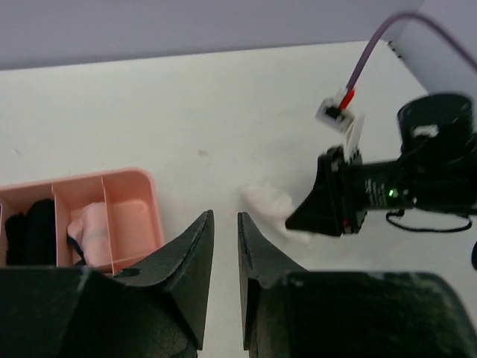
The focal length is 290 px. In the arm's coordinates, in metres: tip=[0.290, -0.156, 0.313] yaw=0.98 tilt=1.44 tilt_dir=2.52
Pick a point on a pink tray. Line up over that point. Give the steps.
Pink tray: at (127, 190)
Spot straight below the gripper: (193, 306)
Error right in the image ≈ -0.111 m
Error up in the image ≈ 0.144 m
Image right, in the arm's axes = (cos(yaw), sin(yaw)) = (cos(0.98), sin(0.98)) = (0.557, 0.830)
Image up, in the arm's axes = (-sin(yaw), cos(yaw)) = (-0.830, 0.557)
Move = error right × image right + error up × image up = -0.111 × (0.557, 0.830) + 0.144 × (-0.830, 0.557) = (-0.181, -0.012) m
Goal = tip + move = (0.290, -0.156) + (-0.181, -0.012) = (0.109, -0.168) m
Length of the move = √((-0.181)² + (-0.012)²) = 0.181 m
Lined up before the move (within 0.02 m)? 0.181 ≥ 0.02, so no
